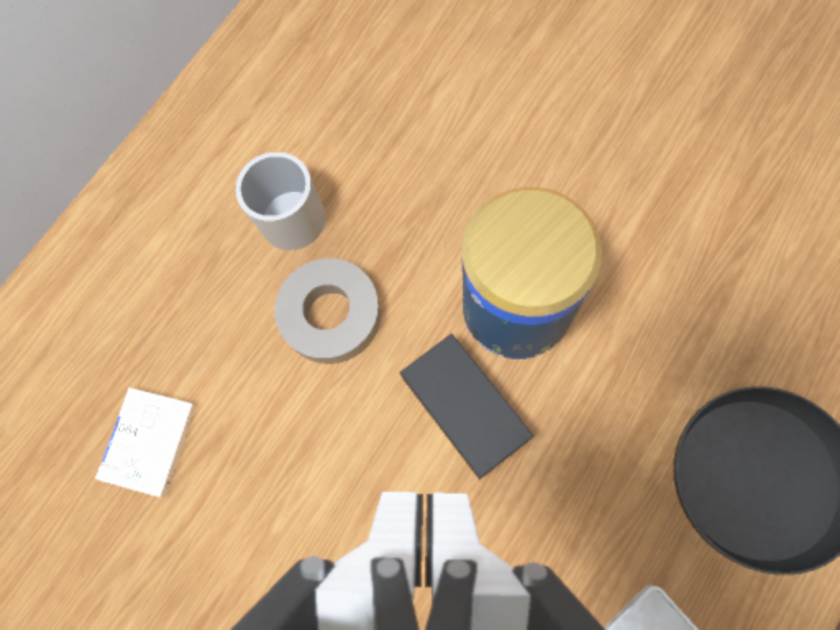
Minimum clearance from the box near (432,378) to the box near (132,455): 14.0 cm
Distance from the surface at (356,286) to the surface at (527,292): 14.3 cm
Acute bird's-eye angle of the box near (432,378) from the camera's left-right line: 53°
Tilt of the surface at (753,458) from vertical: 90°
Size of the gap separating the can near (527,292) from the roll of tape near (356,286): 5.6 cm
